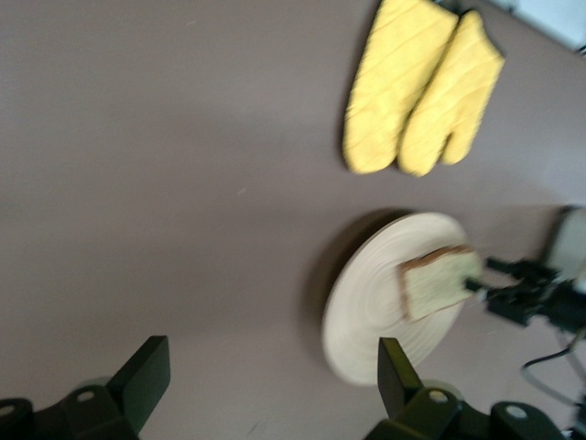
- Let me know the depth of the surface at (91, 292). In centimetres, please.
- 37 centimetres
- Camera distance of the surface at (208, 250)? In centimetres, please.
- 43 centimetres
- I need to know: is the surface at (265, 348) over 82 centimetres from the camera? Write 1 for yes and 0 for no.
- 0
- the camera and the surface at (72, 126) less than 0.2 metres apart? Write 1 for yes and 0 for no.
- 0
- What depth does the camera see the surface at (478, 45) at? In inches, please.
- 20 inches
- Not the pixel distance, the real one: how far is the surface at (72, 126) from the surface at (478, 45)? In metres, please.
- 0.52 metres
